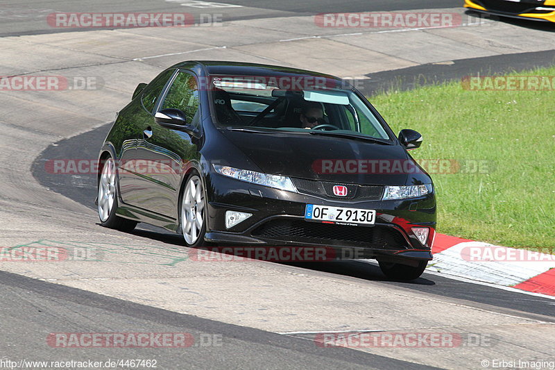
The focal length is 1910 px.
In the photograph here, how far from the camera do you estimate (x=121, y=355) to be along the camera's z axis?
9.16 m

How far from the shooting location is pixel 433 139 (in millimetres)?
28984

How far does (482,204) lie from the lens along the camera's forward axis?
22.1 m

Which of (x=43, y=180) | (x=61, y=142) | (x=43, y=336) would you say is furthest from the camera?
(x=61, y=142)

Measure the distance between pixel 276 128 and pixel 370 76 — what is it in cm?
2413

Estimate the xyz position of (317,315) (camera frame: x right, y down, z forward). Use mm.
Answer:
(236, 772, 11289)

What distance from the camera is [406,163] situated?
15883 mm

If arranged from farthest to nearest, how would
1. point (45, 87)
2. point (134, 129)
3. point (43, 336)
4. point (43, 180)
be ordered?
point (45, 87), point (43, 180), point (134, 129), point (43, 336)

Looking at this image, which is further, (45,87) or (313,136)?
(45,87)

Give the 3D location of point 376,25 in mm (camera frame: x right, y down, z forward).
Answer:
(2718, -4386, 52406)

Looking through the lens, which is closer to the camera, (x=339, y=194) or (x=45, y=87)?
(x=339, y=194)

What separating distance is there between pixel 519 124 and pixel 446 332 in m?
20.4

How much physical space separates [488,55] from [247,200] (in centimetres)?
3190

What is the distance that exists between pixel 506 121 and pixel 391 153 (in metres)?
16.1

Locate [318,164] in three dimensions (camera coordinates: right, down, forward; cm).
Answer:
(32, -16, 1480)

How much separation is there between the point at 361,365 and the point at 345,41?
38.1 metres

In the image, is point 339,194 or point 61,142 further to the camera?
point 61,142

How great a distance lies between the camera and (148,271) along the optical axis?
1282 centimetres

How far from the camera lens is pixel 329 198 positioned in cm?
1454

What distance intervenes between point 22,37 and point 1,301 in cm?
3342

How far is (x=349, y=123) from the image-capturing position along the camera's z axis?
16.9 meters

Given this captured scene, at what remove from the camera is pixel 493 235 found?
65.6ft

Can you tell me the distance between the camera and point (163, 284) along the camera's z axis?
12.2 m
